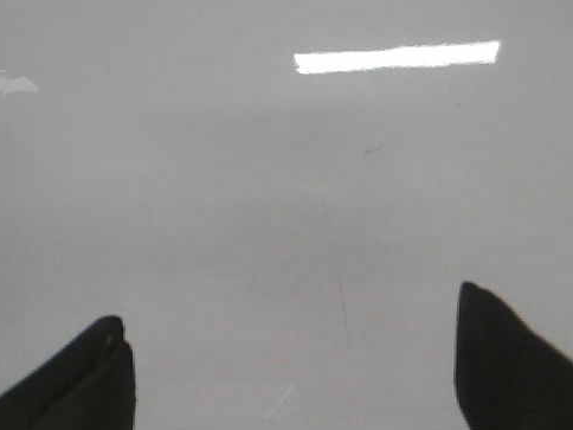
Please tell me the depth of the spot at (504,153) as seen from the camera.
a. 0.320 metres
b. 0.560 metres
a
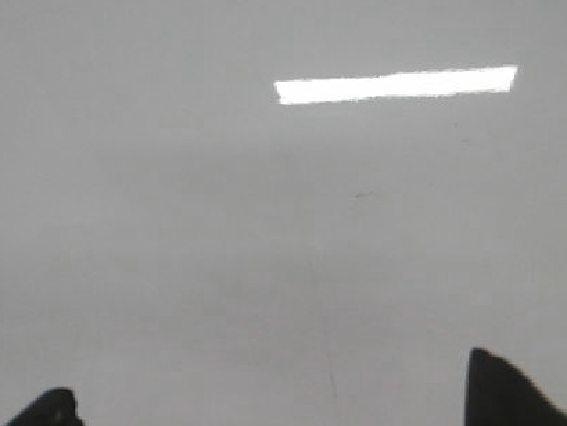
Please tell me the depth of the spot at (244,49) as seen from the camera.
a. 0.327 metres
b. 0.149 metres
a
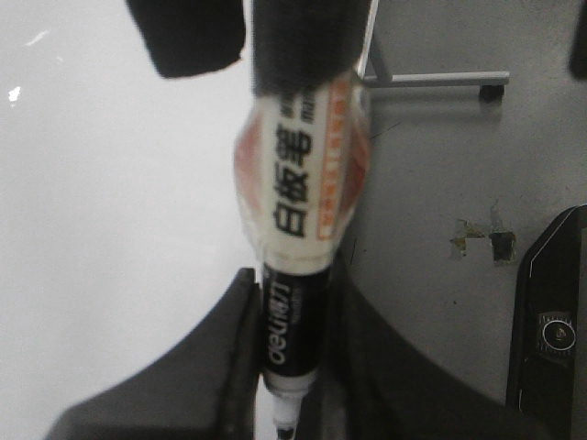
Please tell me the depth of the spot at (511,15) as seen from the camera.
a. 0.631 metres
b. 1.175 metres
b
